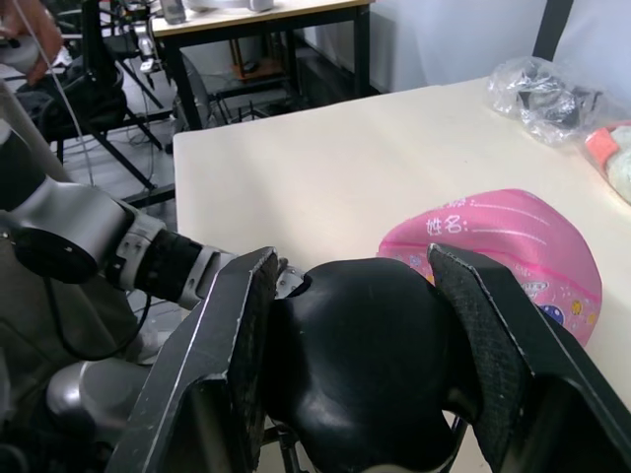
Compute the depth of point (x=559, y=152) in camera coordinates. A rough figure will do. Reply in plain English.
Point (x=559, y=152) lies at roughly 65 centimeters from the camera.
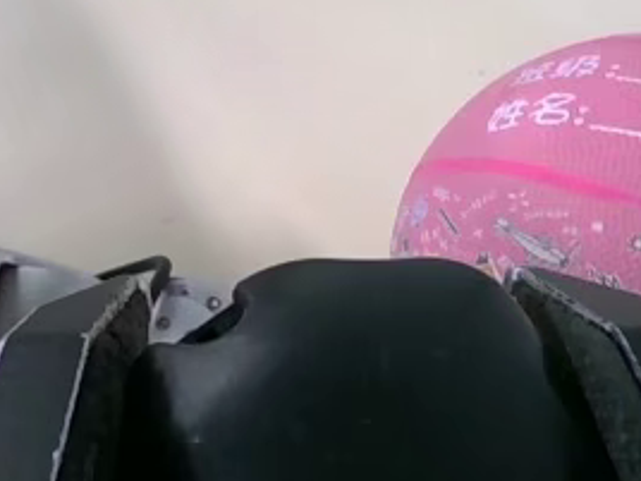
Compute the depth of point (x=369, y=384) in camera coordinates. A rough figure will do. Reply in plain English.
Point (x=369, y=384) lies at roughly 8 centimeters from the camera.
